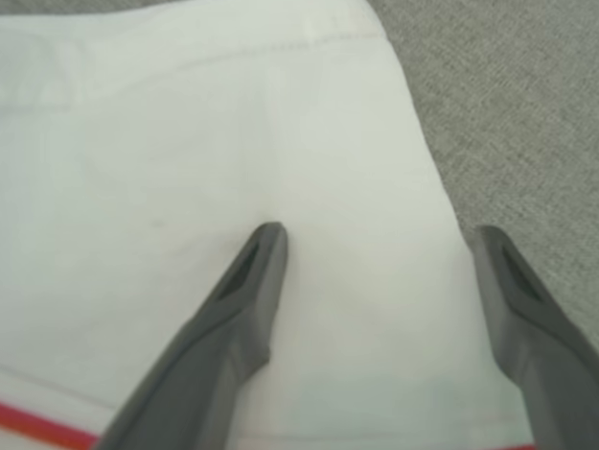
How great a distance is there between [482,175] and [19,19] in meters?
0.152

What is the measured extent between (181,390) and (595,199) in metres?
0.139

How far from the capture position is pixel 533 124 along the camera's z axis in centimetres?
15.5

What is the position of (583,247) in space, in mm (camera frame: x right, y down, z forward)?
(88, 7, 138)

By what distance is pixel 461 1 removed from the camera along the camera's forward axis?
0.173 m

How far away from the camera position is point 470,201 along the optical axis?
0.467 ft

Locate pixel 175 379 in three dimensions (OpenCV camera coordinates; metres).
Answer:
(-0.018, 0.023, 0.076)

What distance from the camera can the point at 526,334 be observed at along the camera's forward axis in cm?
7.8

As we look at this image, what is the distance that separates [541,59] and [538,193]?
0.058m

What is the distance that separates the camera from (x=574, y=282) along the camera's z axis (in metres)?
0.133

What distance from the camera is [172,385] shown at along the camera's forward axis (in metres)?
0.075

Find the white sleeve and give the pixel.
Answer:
(83,172)

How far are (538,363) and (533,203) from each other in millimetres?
84

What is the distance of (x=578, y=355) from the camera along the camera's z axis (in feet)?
0.234

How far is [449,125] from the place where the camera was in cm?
15.2
